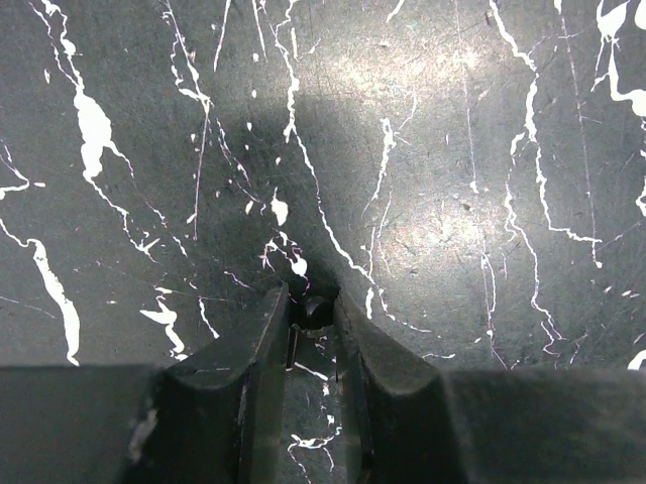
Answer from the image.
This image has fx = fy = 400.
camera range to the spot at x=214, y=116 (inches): 5.2
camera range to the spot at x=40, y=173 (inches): 5.4
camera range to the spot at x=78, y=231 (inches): 5.6
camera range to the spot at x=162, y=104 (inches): 5.2
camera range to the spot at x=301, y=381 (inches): 6.3
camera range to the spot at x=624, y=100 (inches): 5.2
